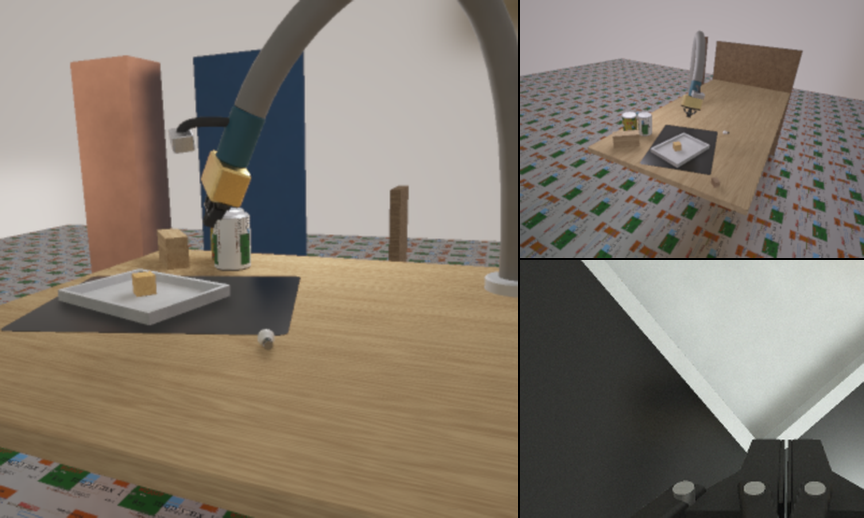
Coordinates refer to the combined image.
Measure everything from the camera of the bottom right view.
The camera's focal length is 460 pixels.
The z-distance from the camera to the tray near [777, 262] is 23.3 centimetres.
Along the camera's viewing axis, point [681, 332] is 23.5 centimetres out.
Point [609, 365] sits 23.8 centimetres from the camera.
